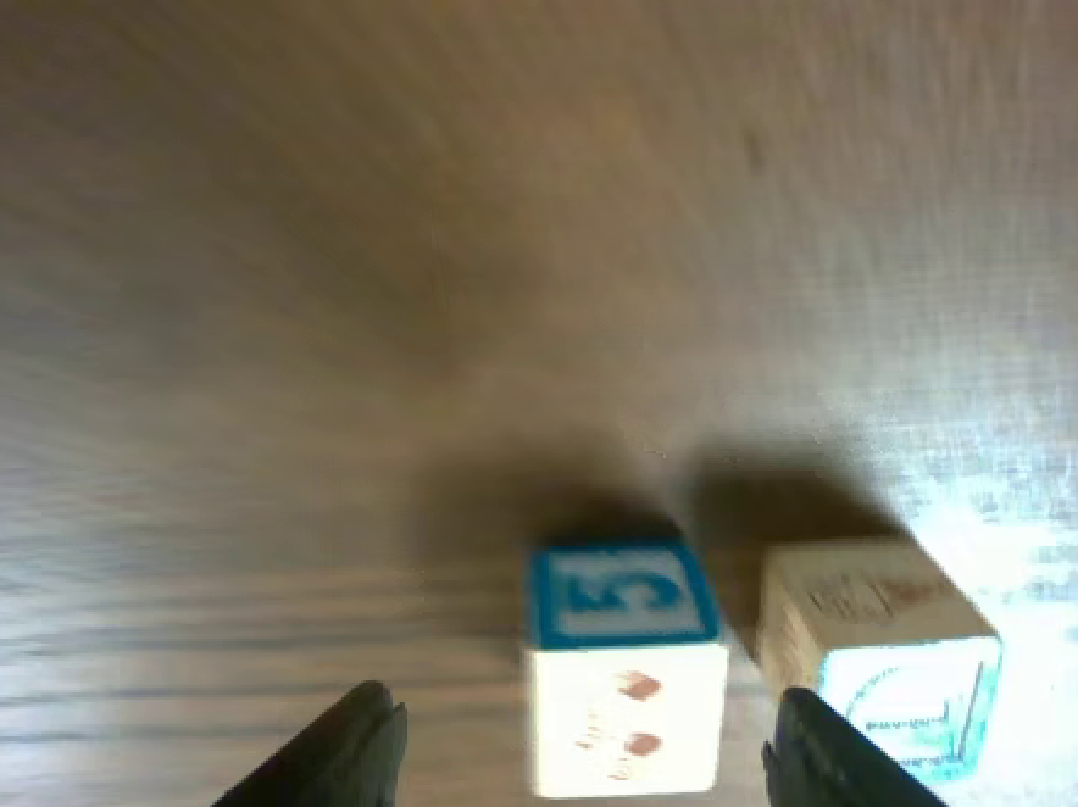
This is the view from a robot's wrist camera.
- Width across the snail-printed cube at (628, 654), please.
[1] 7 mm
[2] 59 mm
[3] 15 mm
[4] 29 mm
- 4
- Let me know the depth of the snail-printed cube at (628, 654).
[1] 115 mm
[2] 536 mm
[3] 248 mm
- 1
